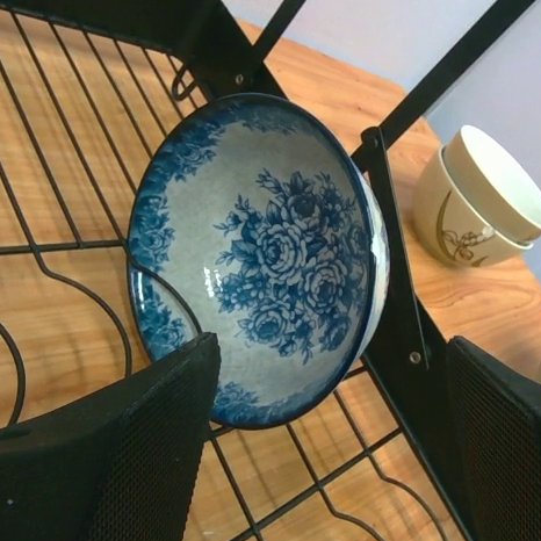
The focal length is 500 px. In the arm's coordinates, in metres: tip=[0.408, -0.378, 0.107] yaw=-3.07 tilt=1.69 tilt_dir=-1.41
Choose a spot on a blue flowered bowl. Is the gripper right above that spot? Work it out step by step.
Blue flowered bowl: at (258, 235)
Spot straight below the gripper: (250, 419)
Error right in the picture ≈ -0.016 m
Error up in the picture ≈ 0.084 m
Picture right, in the arm's axes = (cos(yaw), sin(yaw)) = (cos(-3.07), sin(-3.07)) = (-0.997, -0.072)
Picture up, in the arm's axes = (-sin(yaw), cos(yaw)) = (0.072, -0.997)
Move = error right · picture right + error up · picture up = -0.016 · (-0.997, -0.072) + 0.084 · (0.072, -0.997) = (0.022, -0.083) m
Goal = tip + move = (0.408, -0.378) + (0.022, -0.083) = (0.430, -0.461) m
Length of the move = √(0.022² + (-0.083)²) = 0.086 m
Lined up (within 0.02 m)? 0.086 ≥ 0.02, so no
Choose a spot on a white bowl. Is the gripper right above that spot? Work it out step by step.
White bowl: at (493, 190)
Spot straight below the gripper: (250, 419)
Error right in the picture ≈ 0.143 m
Error up in the picture ≈ 0.230 m
Picture right, in the arm's axes = (cos(yaw), sin(yaw)) = (cos(-3.07), sin(-3.07)) = (-0.997, -0.072)
Picture up, in the arm's axes = (-sin(yaw), cos(yaw)) = (0.072, -0.997)
Move = error right · picture right + error up · picture up = 0.143 · (-0.997, -0.072) + 0.230 · (0.072, -0.997) = (-0.126, -0.240) m
Goal = tip + move = (0.408, -0.378) + (-0.126, -0.240) = (0.282, -0.618) m
Length of the move = √((-0.126)² + (-0.240)²) = 0.271 m
Lined up (within 0.02 m)? 0.271 ≥ 0.02, so no
